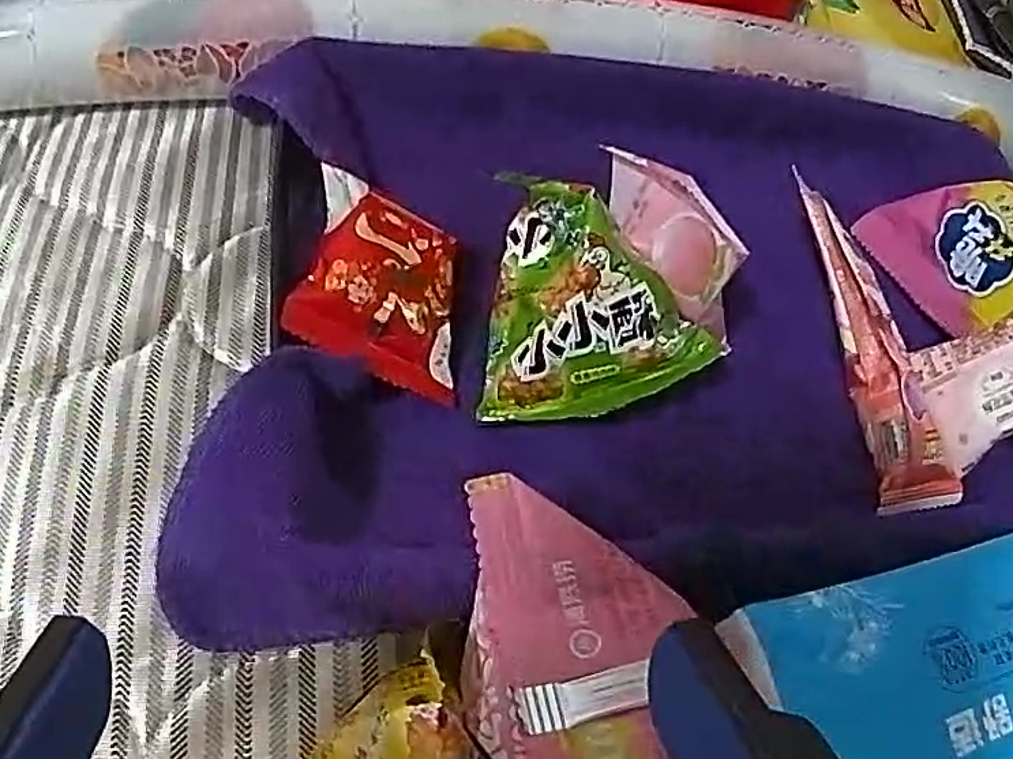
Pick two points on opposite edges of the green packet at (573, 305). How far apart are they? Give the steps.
Physical size ≈ 5.4 cm
Endpoints: (495, 297), (683, 317)
Apparent size = √((683 - 495)² + (317 - 297)²) = 189 px
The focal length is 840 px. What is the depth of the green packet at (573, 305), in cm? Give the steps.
Distance from the camera = focal length × physical size / apparent size = 840 × 5.4 / 189 = 24.0 cm
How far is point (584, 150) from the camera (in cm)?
31.0
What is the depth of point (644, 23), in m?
0.298
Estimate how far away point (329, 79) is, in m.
0.285
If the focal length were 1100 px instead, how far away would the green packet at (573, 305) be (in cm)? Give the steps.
Distance from the camera = focal length × physical size / apparent size = 1100 × 5.4 / 189 = 31.4 cm
